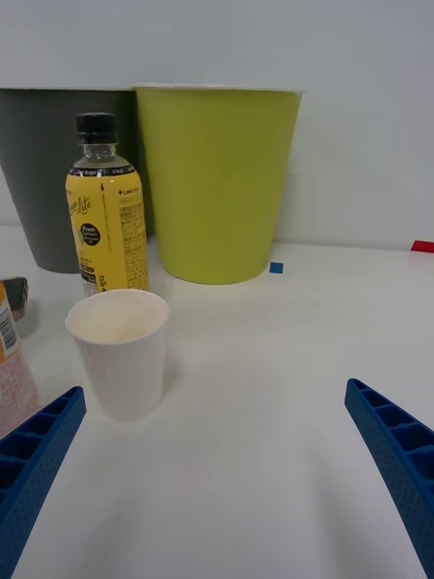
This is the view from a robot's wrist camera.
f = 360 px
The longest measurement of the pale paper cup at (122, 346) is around 9.6 centimetres.
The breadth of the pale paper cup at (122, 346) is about 5.9 centimetres.
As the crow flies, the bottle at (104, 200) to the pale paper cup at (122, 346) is 12.4 centimetres.
